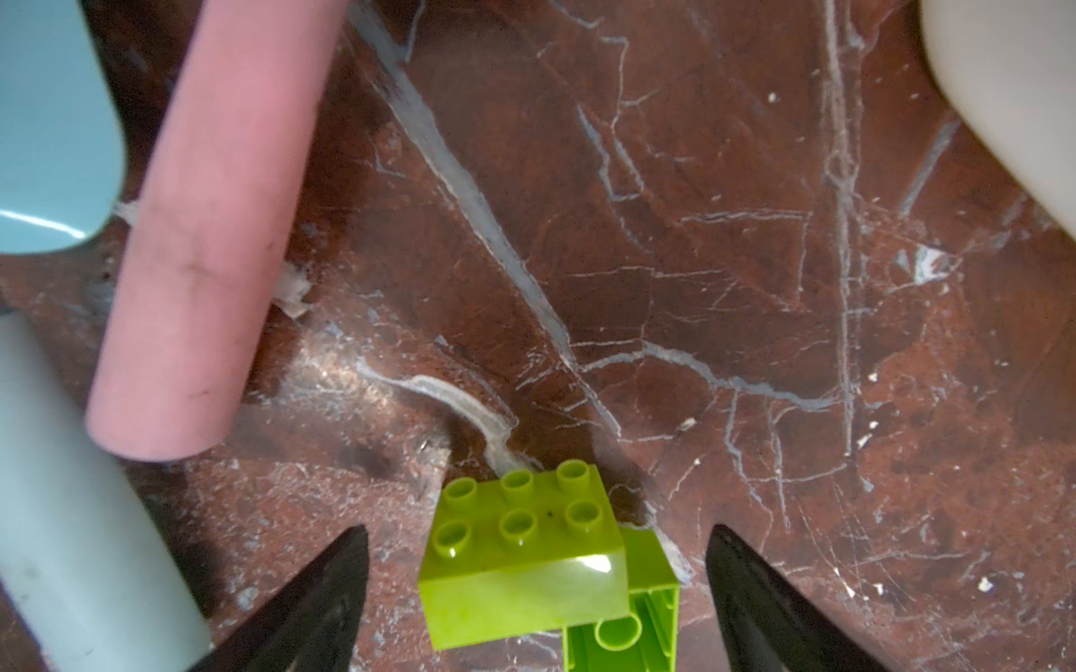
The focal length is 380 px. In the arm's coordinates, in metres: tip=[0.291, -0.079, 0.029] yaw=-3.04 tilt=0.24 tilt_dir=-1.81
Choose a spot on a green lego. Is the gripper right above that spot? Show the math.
Green lego: at (524, 565)
Spot straight below the gripper: (533, 552)
Gap right in the picture ≈ -0.003 m
Gap up in the picture ≈ 0.002 m
Picture right, in the arm's axes = (cos(yaw), sin(yaw)) = (cos(-3.04), sin(-3.04)) = (-0.995, -0.101)
Picture up, in the arm's axes = (-sin(yaw), cos(yaw)) = (0.101, -0.995)
Move = gap right × picture right + gap up × picture up = -0.003 × (-0.995, -0.101) + 0.002 × (0.101, -0.995) = (0.003, -0.002) m
New position = tip + move = (0.291, -0.079) + (0.003, -0.002) = (0.294, -0.081) m
Distance to move = √(0.003² + (-0.002)²) = 0.004 m
Lined up (within 0.02 m)? 0.004 < 0.02, so yes
